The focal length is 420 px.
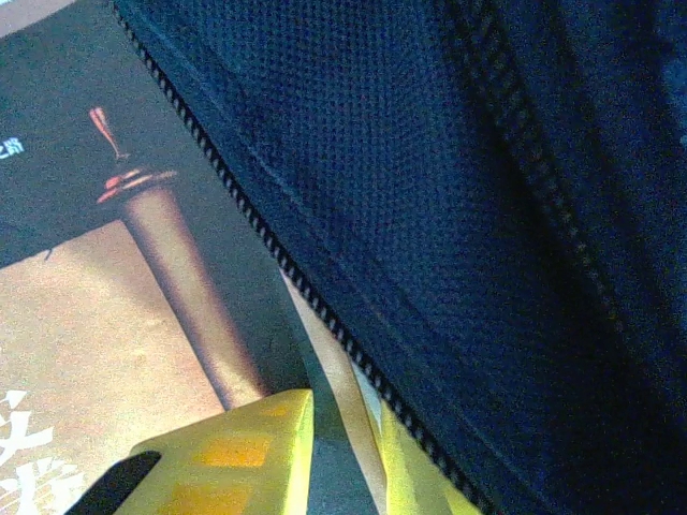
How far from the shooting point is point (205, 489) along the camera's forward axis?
0.058 metres

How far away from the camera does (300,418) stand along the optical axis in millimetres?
75

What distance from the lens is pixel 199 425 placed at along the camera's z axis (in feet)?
0.240

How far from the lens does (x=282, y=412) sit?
3.06 inches

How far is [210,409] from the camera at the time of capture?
0.119 meters

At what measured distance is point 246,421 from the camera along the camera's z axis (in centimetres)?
7.4

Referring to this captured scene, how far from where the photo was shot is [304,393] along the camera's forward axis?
0.086 m

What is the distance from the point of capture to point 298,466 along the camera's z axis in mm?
70

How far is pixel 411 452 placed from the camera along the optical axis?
6.5cm
